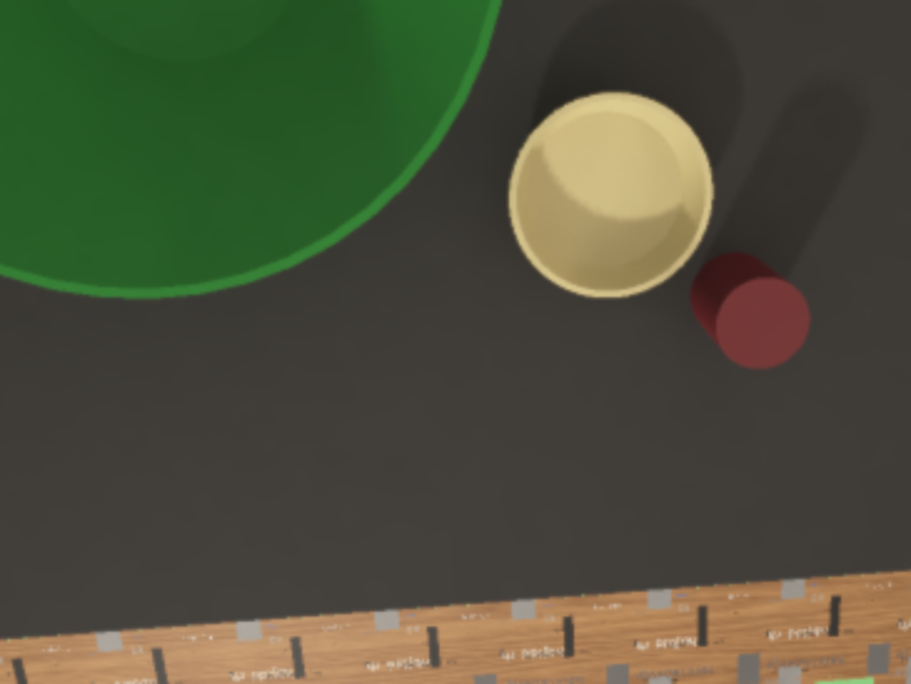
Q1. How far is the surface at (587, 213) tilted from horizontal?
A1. 0 degrees

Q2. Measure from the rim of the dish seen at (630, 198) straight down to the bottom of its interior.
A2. 1.5 centimetres

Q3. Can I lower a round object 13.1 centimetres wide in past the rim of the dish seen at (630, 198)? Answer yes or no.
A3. no

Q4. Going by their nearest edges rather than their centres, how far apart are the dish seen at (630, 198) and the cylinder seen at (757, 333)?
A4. 1.2 centimetres

